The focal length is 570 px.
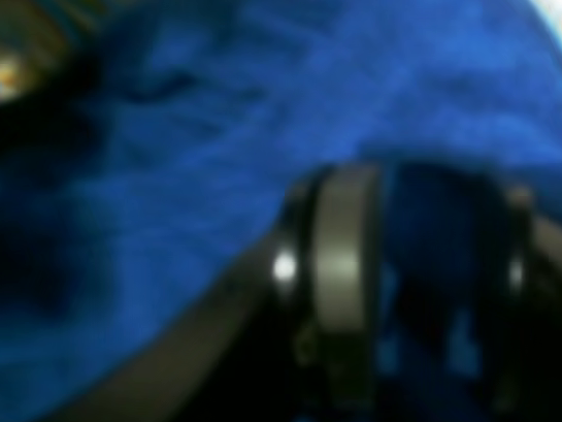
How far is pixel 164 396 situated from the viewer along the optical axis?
0.067m

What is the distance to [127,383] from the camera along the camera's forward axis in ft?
0.235

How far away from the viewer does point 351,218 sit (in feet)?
0.308

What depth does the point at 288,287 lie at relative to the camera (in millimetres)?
90

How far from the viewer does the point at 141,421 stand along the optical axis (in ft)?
0.206

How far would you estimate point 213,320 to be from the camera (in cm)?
8.3

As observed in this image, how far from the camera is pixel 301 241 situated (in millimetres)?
94

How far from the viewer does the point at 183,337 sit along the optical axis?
8.0 cm

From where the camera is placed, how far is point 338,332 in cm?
9.0
